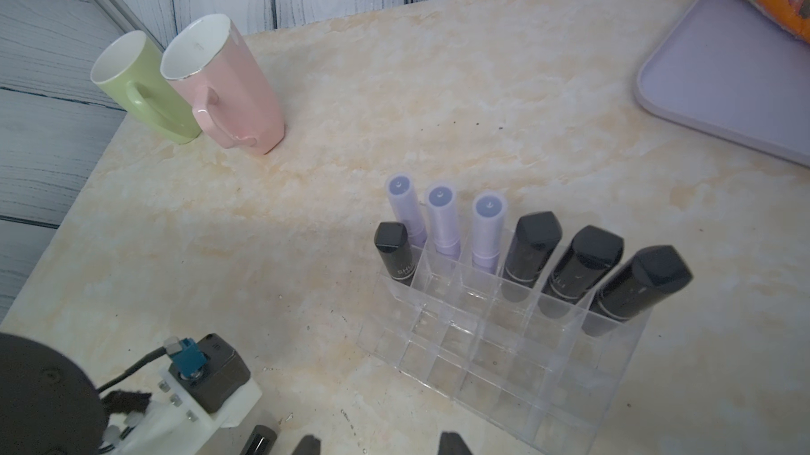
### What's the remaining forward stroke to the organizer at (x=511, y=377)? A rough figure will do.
95mm

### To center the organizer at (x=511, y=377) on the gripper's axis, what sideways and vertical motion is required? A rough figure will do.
92mm to the right / 70mm down

